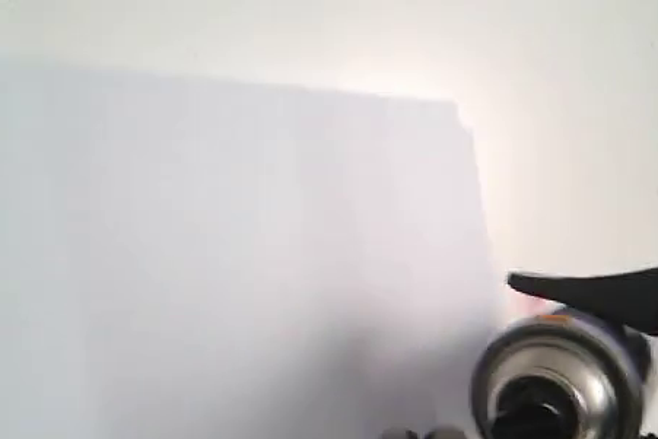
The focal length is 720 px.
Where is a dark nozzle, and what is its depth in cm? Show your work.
Pixel: (536, 423)
Opposite edges: (497, 408), (579, 428)
Span in pixels = √((579 − 497)² + (428 − 408)²) = 84 px
Actual span ≈ 2.9 cm
Depth = focal length × actual span / span in pixels = 720 × 2.9 / 84 = 24.9 cm
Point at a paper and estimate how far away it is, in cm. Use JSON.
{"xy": [218, 283], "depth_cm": 26.0}
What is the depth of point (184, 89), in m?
0.25
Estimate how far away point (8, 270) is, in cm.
21.0
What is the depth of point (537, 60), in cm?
41.7
